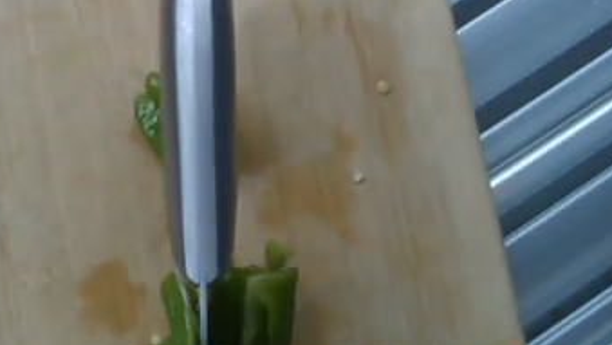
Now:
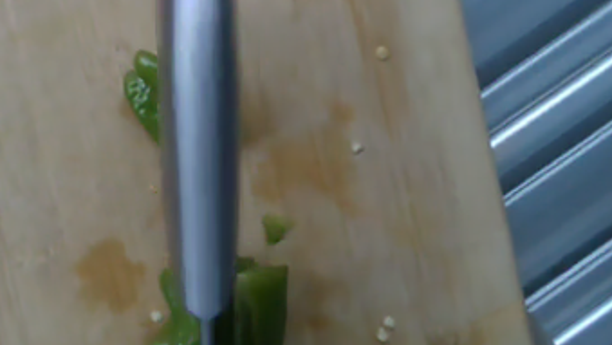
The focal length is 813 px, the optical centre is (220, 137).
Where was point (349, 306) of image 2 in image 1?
[349, 336]
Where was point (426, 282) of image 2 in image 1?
[427, 315]
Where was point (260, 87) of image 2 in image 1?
[266, 116]
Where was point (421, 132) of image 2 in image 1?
[421, 165]
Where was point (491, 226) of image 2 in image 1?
[491, 260]
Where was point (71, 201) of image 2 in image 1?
[77, 221]
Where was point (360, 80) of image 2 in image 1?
[362, 112]
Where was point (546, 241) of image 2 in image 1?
[546, 282]
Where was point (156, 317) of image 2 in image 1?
[156, 340]
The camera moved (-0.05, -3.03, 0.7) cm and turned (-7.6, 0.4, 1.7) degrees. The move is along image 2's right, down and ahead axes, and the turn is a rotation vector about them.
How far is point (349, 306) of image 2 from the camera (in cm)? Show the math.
In image 1: (349, 336)
Lens distortion: small
Corrected for the turn = (349, 336) rotated by (7.6, -0.4, -1.7) degrees = (344, 221)
Disparity in y = 221 − 306 = -85 px
Pixels from centre = 221 − 137 = 84 px
Depth = (focal length × move down − pixels from centre × move ahead) ÷ disparity = (813 × (-3.03) − 84 × 0.7) ÷ (-85) = (-2463.39 − 58.8) ÷ (-85) = -2522.19 ÷ (-85) = 29.7 cm
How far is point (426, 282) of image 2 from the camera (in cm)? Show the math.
In image 1: (427, 315)
Lens distortion: small
Corrected for the turn = (427, 315) rotated by (7.6, -0.4, -1.7) degrees = (421, 198)
Disparity in y = 198 − 282 = -84 px
Pixels from centre = 198 − 137 = 61 px
Depth = (focal length × move down − pixels from centre × move ahead) ÷ disparity = (813 × (-3.03) − 61 × 0.7) ÷ (-84) = (-2463.39 − 42.7) ÷ (-84) = -2506.09 ÷ (-84) = 29.8 cm
